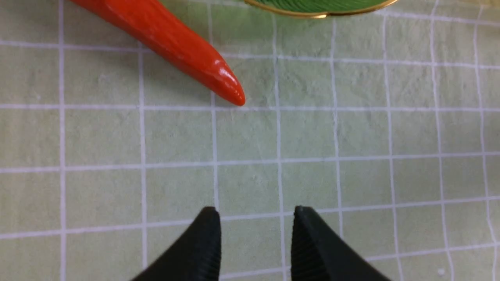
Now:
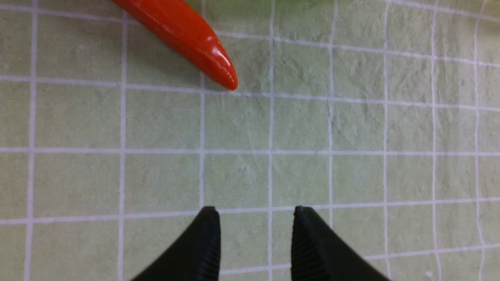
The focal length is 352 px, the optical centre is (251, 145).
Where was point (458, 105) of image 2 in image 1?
[461, 108]
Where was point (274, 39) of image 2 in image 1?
[277, 57]
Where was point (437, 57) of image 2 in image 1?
[437, 64]
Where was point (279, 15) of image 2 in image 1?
[281, 34]
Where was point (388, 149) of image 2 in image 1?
[394, 153]
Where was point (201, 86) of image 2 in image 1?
[212, 104]
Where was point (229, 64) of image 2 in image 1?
[236, 83]
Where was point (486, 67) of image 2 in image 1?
[488, 70]
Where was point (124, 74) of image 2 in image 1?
[142, 97]
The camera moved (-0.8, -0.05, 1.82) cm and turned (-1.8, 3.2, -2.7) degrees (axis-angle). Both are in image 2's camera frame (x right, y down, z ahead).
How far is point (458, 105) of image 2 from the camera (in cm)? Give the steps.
In image 1: (461, 108)
Lens distortion: small
With the camera's turn undone = (461, 108) rotated by (1.8, -3.2, 2.7) degrees = (438, 107)
Parallax in x = 438 - 458 = -20 px
Pixels from centre = 438 - 251 = 187 px
Depth = (focal length · move right - pixels from centre · move ahead) / parallax = (352 · (-0.8) - 187 · 1.82) / (-20) = (-281.6 - 340.34) / (-20) = -621.94 / (-20) = 31.1 cm
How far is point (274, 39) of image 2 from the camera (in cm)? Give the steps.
In image 1: (277, 57)
Lens distortion: small
With the camera's turn undone = (277, 57) rotated by (1.8, -3.2, 2.7) degrees = (262, 46)
Parallax in x = 262 - 274 = -12 px
Pixels from centre = 262 - 251 = 11 px
Depth = (focal length · move right - pixels from centre · move ahead) / parallax = (352 · (-0.8) - 11 · 1.82) / (-12) = (-281.6 - 20.02) / (-12) = -301.62 / (-12) = 25.1 cm
